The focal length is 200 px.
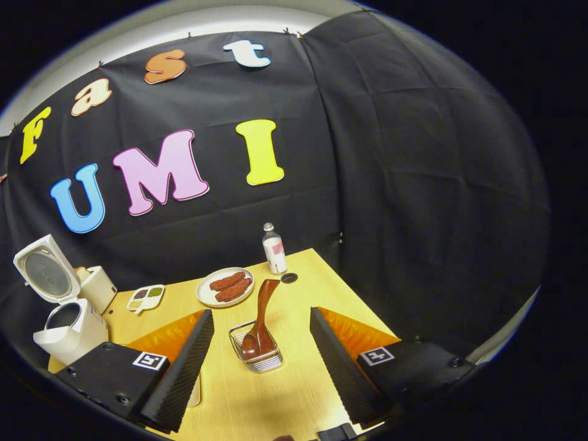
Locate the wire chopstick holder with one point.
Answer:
(255, 353)

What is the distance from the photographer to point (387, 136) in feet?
1.945

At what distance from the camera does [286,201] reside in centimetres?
80.3

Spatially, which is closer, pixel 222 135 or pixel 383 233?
pixel 222 135

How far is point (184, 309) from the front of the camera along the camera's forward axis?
477mm

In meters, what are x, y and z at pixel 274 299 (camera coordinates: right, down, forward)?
(-0.046, 0.246, 0.500)

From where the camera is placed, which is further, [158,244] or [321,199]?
[321,199]

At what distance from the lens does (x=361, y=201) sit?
31.54 inches

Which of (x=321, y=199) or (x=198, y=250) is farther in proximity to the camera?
(x=321, y=199)

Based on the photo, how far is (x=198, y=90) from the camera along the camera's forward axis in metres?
0.540

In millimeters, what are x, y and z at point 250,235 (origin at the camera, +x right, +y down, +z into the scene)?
(-178, 70, 785)

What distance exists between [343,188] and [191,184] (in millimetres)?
641

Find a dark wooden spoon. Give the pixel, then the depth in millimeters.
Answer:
(260, 321), 297 millimeters

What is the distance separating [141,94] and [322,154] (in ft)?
2.773

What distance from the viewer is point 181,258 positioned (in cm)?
70.2

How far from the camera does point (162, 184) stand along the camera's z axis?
598 mm

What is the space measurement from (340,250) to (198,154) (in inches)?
32.57

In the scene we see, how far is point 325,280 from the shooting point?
21.48 inches

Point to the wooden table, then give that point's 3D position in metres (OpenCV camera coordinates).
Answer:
[294,305], at (0.009, 0.249, 0.465)

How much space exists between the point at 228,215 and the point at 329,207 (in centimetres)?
45.2

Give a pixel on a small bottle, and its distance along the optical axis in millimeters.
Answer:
(274, 248), 569 millimeters
